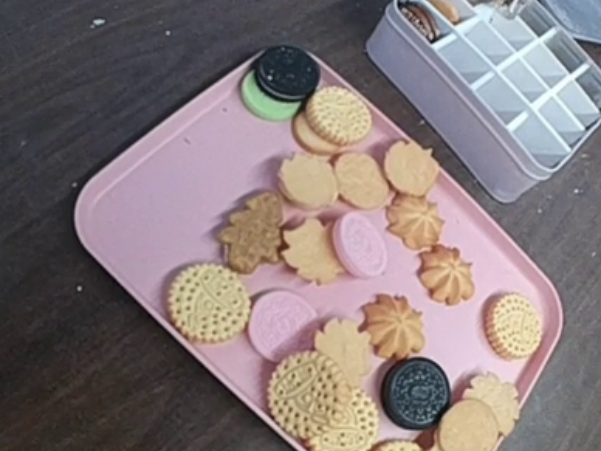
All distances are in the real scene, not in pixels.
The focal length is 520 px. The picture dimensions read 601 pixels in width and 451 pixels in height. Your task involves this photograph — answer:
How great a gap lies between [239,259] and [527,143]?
0.244m

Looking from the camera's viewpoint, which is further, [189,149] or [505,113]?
[505,113]

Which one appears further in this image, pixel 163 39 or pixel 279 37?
pixel 279 37

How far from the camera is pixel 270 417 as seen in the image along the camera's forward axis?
0.282 metres

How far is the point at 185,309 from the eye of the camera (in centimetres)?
28.6

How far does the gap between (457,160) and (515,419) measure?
20.3cm

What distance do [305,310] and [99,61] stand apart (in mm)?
230

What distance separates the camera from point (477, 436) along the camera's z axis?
299 millimetres

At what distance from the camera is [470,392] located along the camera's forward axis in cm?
31.5

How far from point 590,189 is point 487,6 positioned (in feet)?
0.636

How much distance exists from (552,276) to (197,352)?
286mm

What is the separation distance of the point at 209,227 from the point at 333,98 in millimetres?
129

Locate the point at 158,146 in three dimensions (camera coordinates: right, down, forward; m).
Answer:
(-0.092, -0.053, 0.331)

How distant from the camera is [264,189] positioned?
13.45 inches

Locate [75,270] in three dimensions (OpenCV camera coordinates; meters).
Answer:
(-0.134, 0.025, 0.289)

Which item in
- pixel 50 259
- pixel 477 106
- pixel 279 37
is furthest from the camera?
pixel 279 37

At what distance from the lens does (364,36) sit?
1.410ft

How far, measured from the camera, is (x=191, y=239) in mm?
314

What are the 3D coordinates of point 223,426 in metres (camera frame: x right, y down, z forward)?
(-0.044, 0.114, 0.279)

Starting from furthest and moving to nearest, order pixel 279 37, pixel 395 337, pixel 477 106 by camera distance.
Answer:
pixel 279 37 > pixel 477 106 > pixel 395 337

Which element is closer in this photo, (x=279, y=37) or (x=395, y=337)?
(x=395, y=337)

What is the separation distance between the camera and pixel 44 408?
25.4cm

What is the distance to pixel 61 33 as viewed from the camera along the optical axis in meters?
0.350
